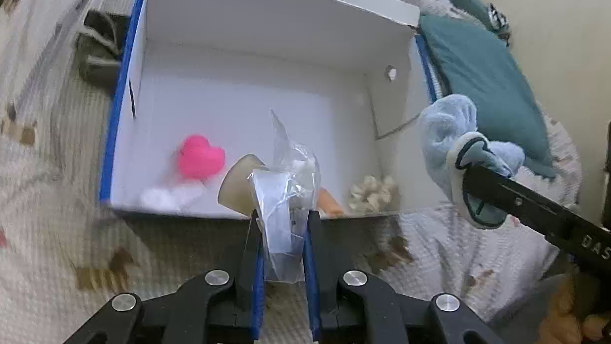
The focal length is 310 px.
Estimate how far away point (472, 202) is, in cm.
16.2
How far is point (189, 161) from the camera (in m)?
0.29
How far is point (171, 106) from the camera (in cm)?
33.6
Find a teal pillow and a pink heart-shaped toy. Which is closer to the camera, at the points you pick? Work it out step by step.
Teal pillow: pixel (476, 65), depth ≈ 69.3 cm
Pink heart-shaped toy: pixel (201, 160), depth ≈ 29.1 cm
Compare the depths: 29.1 < 69.3
Closer to the camera: pink heart-shaped toy
